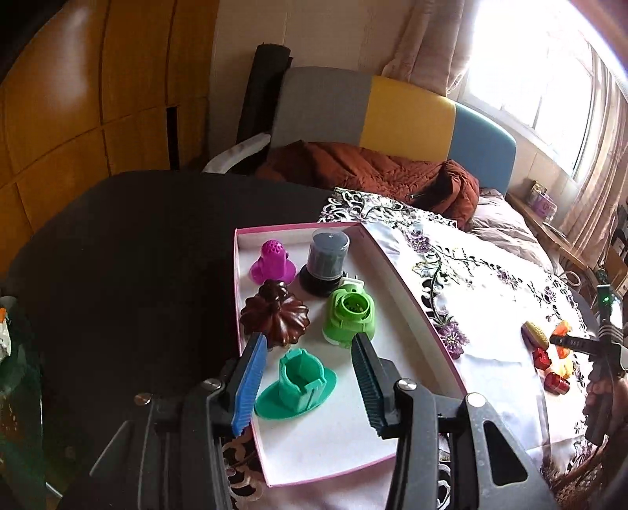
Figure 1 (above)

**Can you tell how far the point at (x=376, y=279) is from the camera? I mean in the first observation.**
About 12.3 inches.

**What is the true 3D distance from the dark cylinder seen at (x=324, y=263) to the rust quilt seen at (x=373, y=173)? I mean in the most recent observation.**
About 23.6 inches.

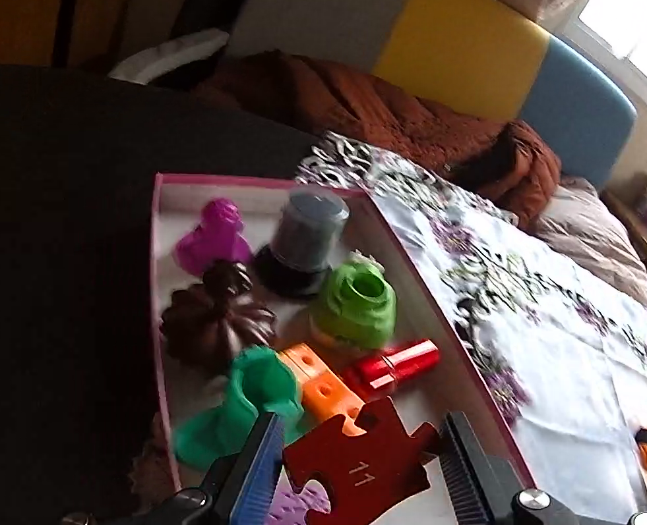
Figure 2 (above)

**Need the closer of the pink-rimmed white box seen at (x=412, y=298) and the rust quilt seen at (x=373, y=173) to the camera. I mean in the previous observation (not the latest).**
The pink-rimmed white box.

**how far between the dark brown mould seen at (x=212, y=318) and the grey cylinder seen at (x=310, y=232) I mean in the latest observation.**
About 3.6 inches.

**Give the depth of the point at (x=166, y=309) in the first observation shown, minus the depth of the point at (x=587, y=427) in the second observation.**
-1.9 inches.

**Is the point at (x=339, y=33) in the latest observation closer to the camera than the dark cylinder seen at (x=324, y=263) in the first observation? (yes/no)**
No.

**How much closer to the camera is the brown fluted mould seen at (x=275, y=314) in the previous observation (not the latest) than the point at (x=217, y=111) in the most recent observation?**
10.8 inches.

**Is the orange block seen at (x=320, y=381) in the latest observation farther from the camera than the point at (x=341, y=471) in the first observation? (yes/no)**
Yes.

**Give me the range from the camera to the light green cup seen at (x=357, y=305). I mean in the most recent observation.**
About 9.6 inches.

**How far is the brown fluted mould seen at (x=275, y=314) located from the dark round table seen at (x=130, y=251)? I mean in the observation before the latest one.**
About 10.9 inches.

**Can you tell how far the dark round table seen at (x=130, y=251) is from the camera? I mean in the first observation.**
About 11.9 inches.

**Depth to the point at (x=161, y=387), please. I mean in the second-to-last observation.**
About 7.1 inches.

